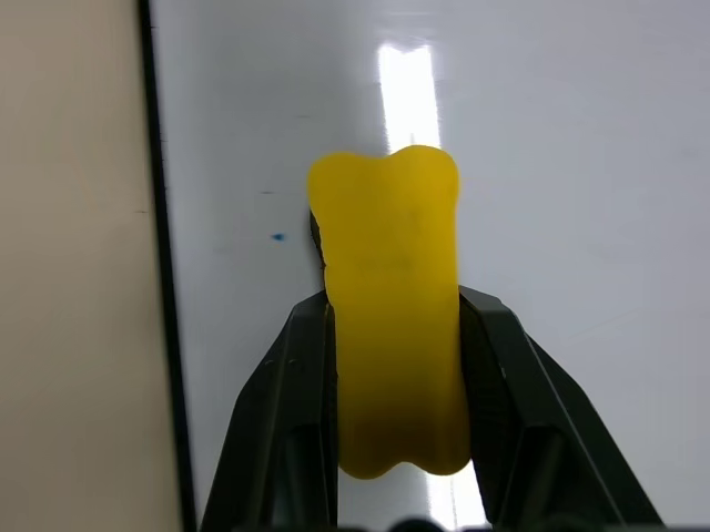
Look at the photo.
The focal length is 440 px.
How far away from the viewer does the spot at (341,37) sit, in cm? Roughly is fine. Leave out the unit.

12

Give the depth of the spot at (154,248) relative to the camera. Report lengths in cm. Roughly is fine. Leave out the unit.

12

Depth reading at the spot at (536,495), in cm? Roughly is fine. Leave out the unit.

6

Ranking the spot at (154,165) and the spot at (456,362) by distance from the camera, which comes out farther?

spot at (154,165)

Measure the spot at (341,37) to the spot at (428,92), straight line. Report lengths in cm. Roughly is fine. Leave out the unit.

3

